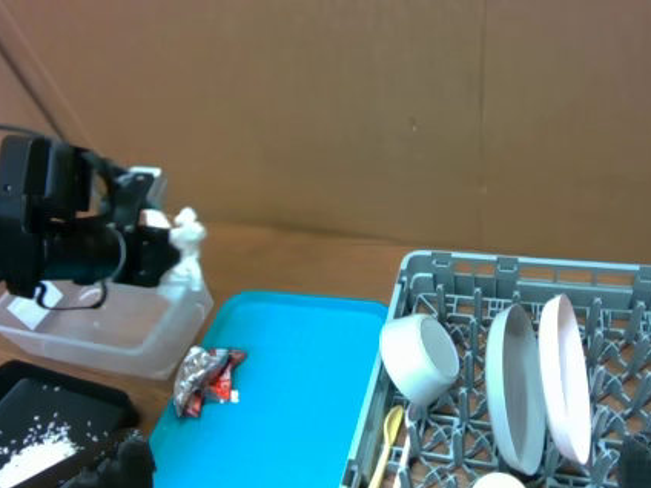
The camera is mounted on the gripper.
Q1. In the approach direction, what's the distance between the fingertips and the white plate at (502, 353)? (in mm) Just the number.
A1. 341

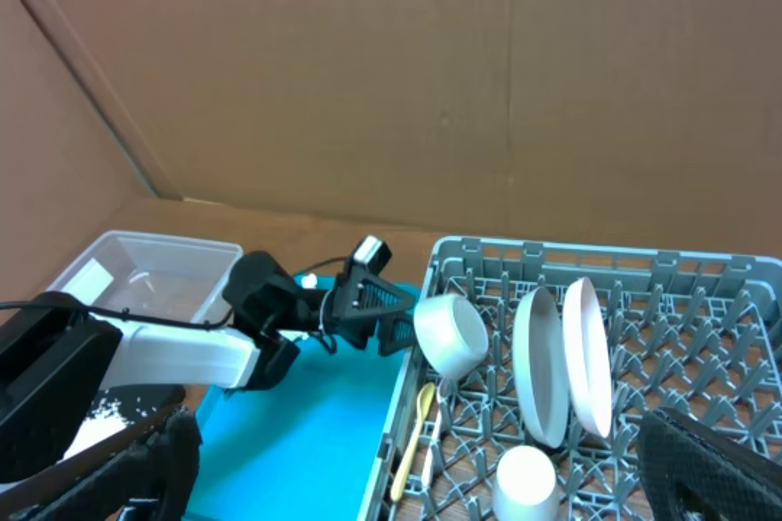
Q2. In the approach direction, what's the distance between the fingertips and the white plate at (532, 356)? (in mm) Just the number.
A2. 342

